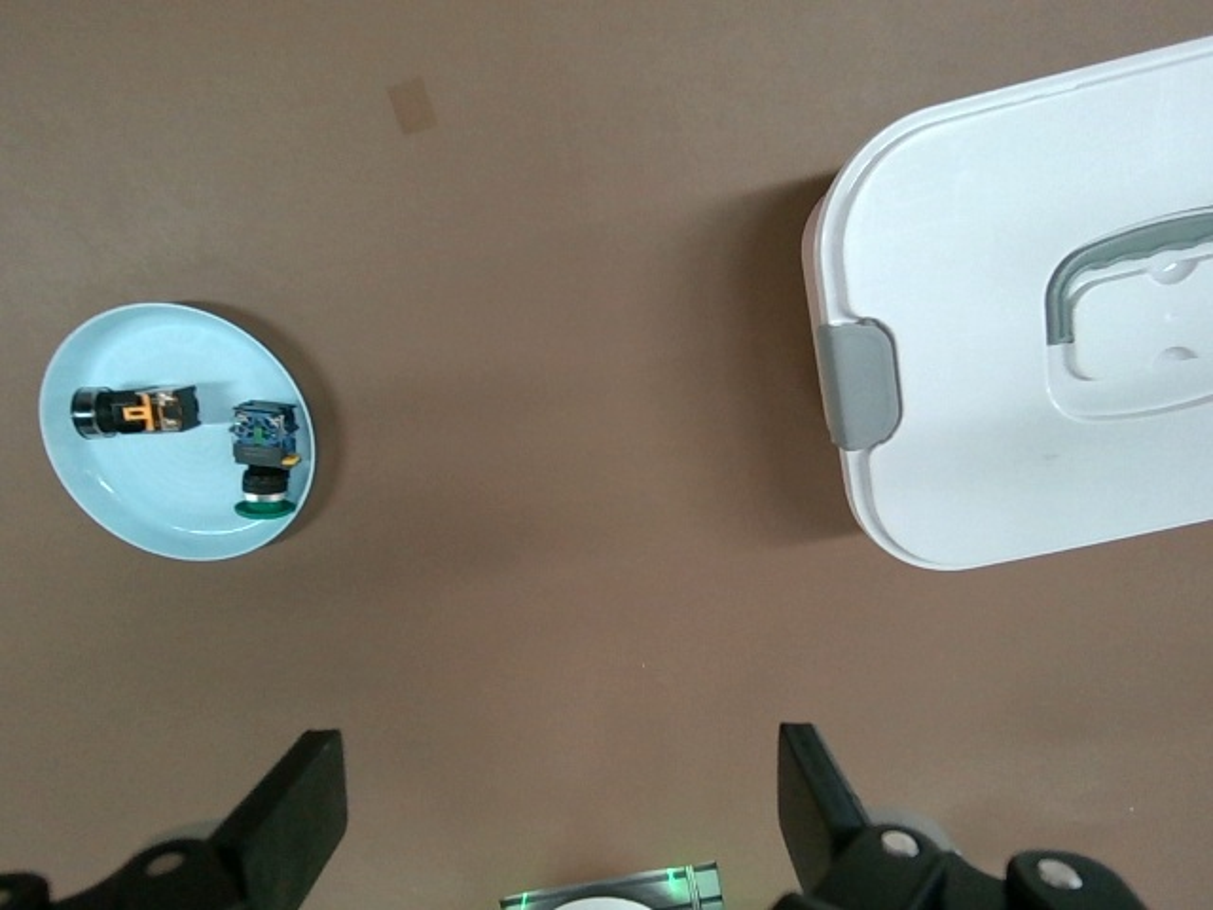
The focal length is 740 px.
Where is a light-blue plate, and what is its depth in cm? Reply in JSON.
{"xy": [162, 491], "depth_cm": 53.2}
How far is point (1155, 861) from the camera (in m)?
0.660
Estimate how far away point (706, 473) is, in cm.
53.8
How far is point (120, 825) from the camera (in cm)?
62.2
